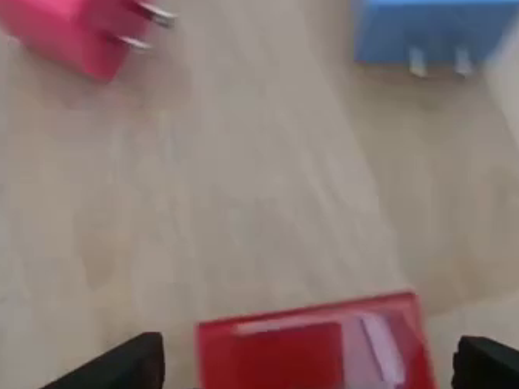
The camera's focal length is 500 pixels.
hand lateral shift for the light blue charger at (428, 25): 3.8 cm right
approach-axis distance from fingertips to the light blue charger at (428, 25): 6.1 cm
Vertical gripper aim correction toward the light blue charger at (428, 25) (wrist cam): up
